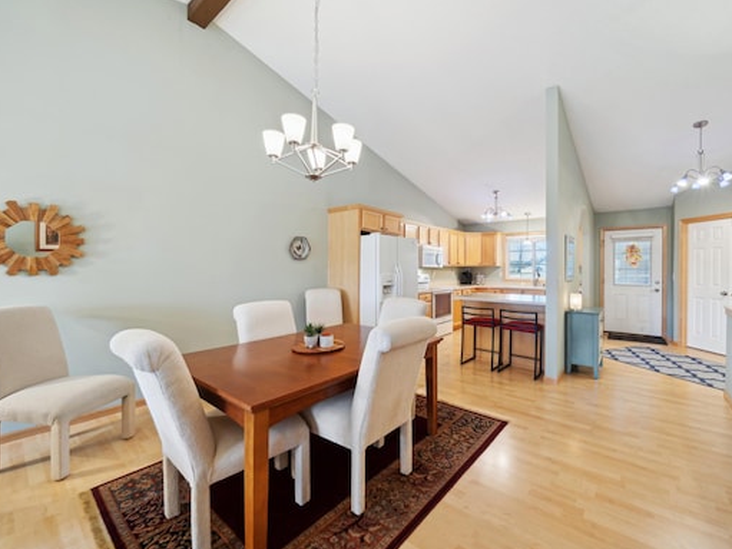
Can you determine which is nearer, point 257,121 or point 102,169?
point 102,169

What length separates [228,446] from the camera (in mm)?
1573

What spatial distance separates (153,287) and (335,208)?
2.21 metres

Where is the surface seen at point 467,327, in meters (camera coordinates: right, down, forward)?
(1.41, 0.71, 4.37)

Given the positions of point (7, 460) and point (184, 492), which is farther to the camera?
point (7, 460)

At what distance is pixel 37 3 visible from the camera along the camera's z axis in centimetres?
275

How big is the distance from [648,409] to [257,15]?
5162 mm

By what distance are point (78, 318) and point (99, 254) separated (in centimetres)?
53

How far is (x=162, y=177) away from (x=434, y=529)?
347 cm

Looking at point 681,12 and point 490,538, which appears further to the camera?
point 681,12

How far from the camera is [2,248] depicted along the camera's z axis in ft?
8.71

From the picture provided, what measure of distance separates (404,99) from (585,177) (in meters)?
3.28

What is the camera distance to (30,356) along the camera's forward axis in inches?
97.3

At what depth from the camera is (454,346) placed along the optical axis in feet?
16.6

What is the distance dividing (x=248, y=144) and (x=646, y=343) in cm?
666

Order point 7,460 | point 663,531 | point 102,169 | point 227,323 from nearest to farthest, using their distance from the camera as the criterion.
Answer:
point 663,531 → point 7,460 → point 102,169 → point 227,323

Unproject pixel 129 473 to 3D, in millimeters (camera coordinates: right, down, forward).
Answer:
(-1410, 1209, 2237)

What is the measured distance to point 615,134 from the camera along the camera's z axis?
12.0 ft

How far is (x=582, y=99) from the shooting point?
3.27 meters

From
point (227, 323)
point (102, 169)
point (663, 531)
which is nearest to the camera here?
point (663, 531)

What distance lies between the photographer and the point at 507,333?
4.20 meters

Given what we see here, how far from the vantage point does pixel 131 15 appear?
3105 mm

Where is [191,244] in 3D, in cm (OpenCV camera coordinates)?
(-166, -30, 345)
